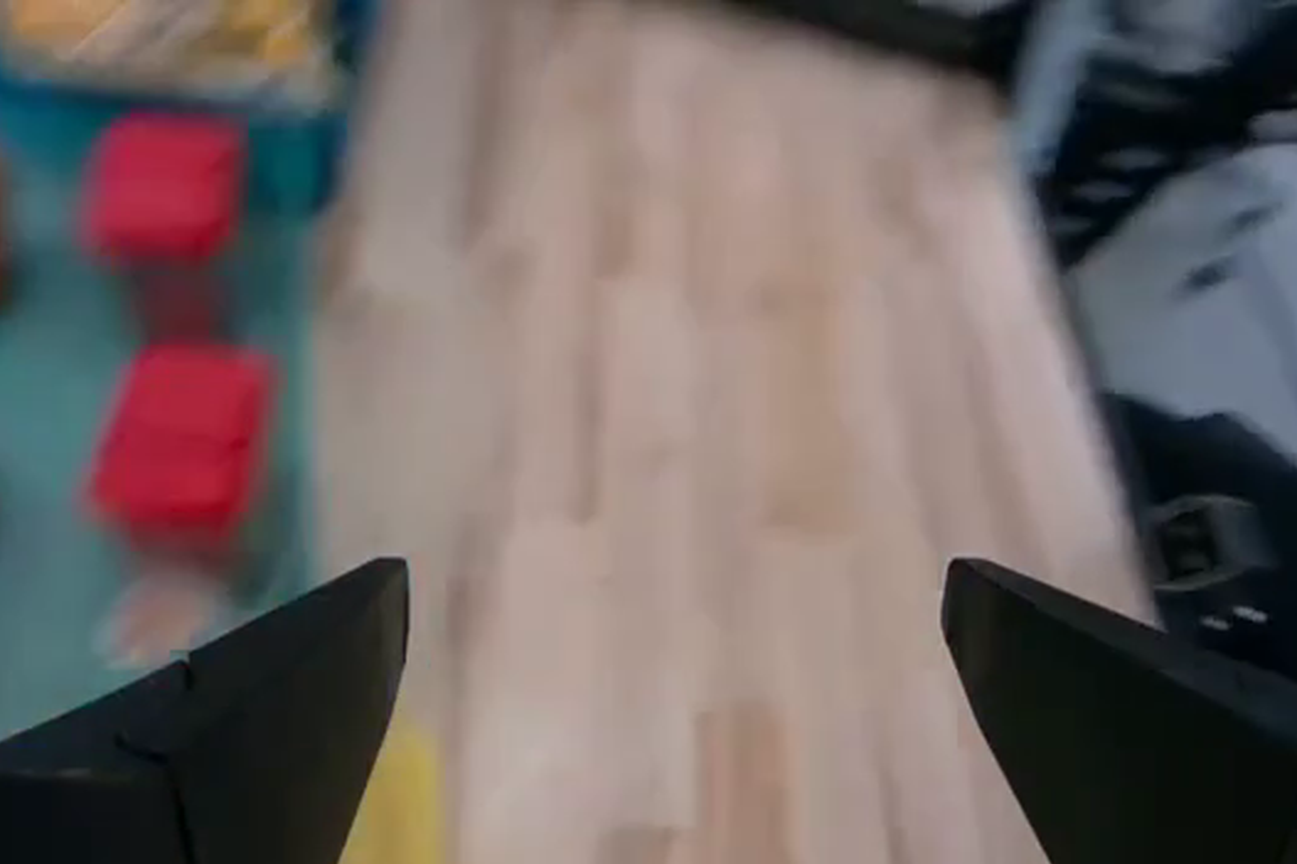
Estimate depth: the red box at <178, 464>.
Its depth is about 10.0in.
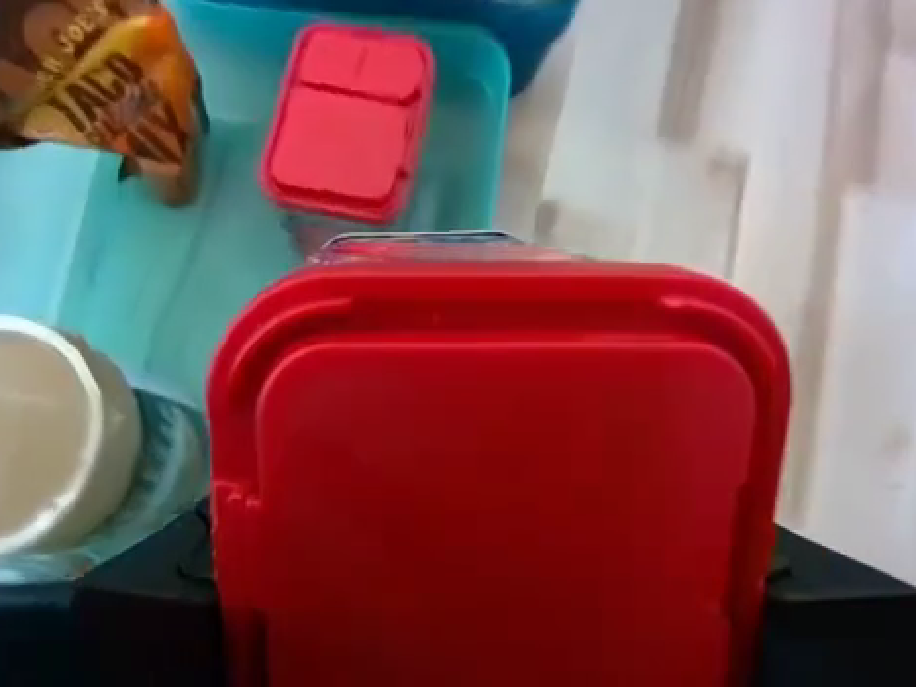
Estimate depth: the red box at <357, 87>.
Its depth is about 8.1in.
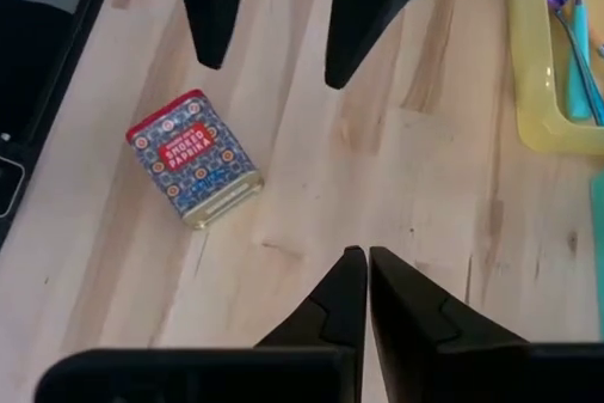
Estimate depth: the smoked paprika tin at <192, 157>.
Its depth is about 11.0in.
